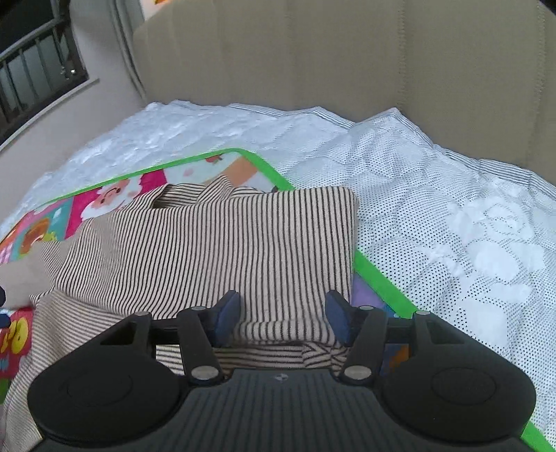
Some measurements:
white quilted mattress cover (x, y) - column 452, row 223
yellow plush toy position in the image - Can't see any yellow plush toy.
beige padded headboard (x, y) - column 348, row 70
distance from camera to the colourful cartoon play mat near column 111, row 195 - 33 cm.
